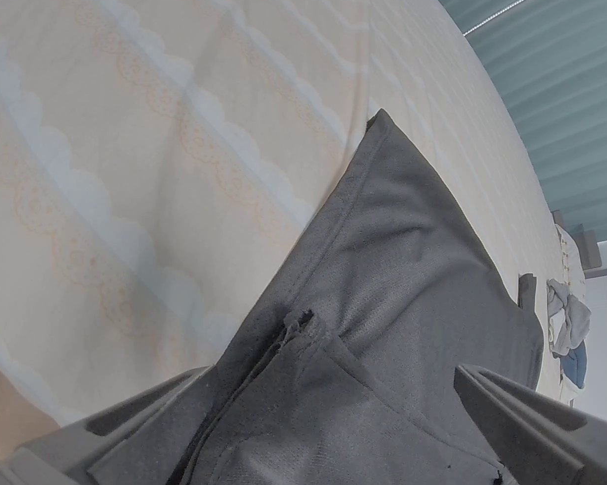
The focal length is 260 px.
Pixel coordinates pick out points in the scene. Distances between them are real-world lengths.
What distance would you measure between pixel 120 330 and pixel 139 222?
0.147ft

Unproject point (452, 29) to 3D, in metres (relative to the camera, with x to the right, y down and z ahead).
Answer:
(0.497, -0.757, 0.649)

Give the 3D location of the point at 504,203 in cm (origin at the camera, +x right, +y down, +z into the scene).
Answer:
(39.1, -7.9, 41.2)

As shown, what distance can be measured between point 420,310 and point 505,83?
1586 mm

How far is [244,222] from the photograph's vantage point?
0.129 metres

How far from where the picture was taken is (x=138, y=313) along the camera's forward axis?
0.094 meters

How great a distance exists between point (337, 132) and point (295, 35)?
0.102 meters

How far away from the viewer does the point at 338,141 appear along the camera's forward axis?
7.06 inches

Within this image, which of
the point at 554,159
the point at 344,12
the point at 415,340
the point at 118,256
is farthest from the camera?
the point at 554,159

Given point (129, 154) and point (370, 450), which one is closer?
point (129, 154)

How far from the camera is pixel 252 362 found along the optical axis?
0.368ft

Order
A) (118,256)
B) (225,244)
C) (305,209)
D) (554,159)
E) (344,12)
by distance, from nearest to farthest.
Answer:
1. (118,256)
2. (225,244)
3. (305,209)
4. (344,12)
5. (554,159)

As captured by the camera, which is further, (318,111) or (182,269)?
(318,111)

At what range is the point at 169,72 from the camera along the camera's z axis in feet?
0.396

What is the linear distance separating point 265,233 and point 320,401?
0.093 metres

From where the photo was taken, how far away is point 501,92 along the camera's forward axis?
105.0 centimetres

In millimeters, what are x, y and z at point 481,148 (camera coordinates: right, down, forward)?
(335, -183, 403)

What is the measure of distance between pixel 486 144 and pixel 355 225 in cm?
47.7

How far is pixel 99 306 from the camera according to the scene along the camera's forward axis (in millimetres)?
86

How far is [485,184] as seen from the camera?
1.192 feet

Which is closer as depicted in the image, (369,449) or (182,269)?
(182,269)

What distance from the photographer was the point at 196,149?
12.2 cm
